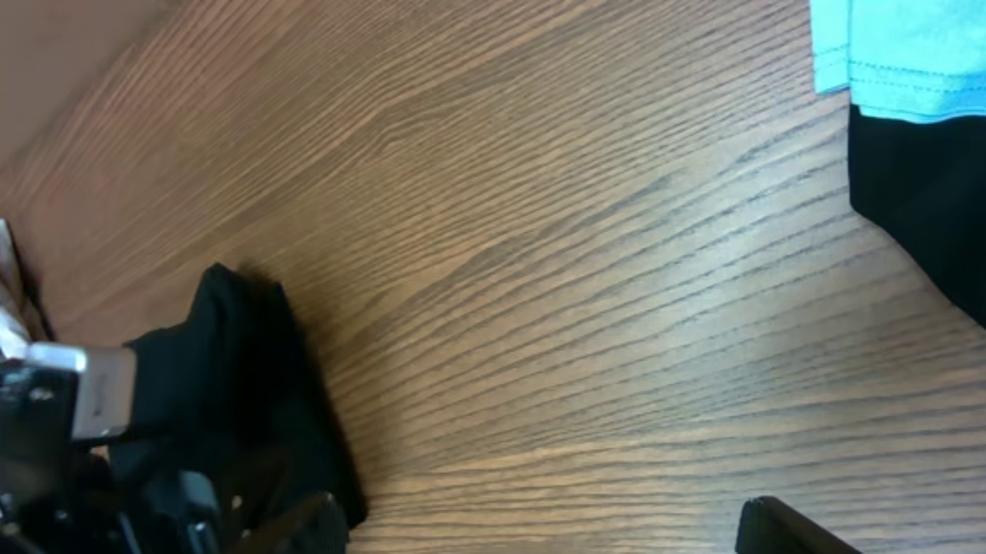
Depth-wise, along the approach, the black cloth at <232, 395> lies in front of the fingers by 10.1 inches.
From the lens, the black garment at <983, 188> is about 8.1 inches away.
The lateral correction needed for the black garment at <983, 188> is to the right.
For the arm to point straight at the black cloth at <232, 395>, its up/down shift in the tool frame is 5.4 inches down.
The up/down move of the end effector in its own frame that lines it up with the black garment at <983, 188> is 1.1 inches up.
